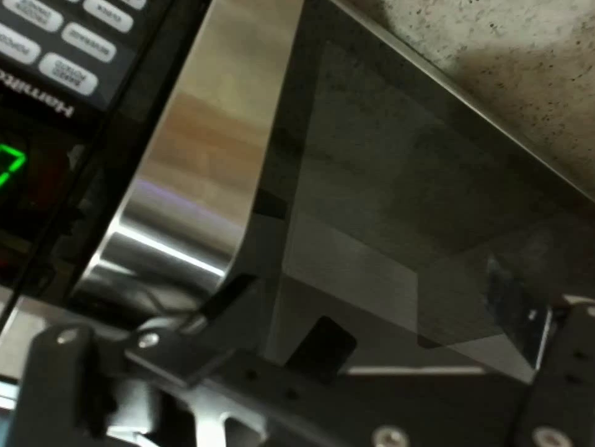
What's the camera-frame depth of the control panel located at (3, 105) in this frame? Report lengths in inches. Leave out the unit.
5.3

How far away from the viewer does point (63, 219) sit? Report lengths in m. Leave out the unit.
0.132

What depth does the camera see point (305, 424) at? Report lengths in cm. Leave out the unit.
7.6

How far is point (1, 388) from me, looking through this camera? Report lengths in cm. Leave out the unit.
11.0

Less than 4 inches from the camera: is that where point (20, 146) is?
no

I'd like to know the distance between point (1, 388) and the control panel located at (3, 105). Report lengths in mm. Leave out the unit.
82

